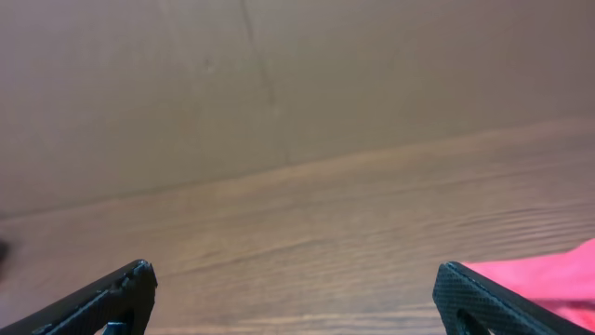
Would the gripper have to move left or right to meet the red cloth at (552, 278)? That's right.
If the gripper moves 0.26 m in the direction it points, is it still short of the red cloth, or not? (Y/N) N.
